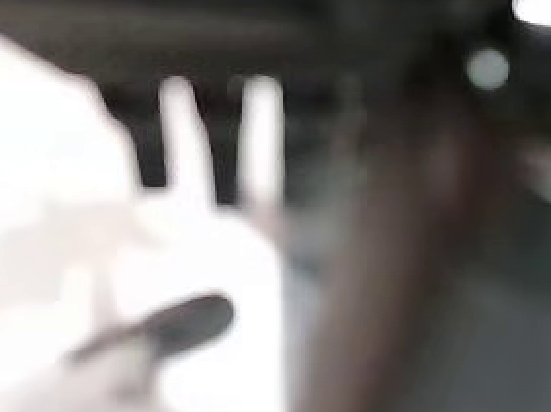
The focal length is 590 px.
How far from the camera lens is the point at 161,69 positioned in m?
0.071

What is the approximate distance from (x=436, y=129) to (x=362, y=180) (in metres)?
0.013

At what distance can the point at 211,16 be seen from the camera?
0.214ft

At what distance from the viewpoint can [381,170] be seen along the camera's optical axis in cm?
7.9

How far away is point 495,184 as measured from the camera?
0.217 ft

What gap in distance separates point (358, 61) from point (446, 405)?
0.146 feet

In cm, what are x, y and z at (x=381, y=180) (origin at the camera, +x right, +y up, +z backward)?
(1.4, 0.3, -8.0)

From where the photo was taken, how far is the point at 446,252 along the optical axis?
0.235 feet

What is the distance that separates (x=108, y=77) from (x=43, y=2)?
0.50 inches

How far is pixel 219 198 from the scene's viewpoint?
0.151 m

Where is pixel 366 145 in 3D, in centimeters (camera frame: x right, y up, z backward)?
(1.2, 0.8, -7.7)

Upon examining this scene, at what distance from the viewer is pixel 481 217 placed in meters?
0.068

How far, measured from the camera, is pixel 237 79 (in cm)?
6.9

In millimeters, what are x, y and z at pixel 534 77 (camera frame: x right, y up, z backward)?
(29, 14, -68)

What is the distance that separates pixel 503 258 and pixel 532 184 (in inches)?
0.56

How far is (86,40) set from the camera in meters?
0.072
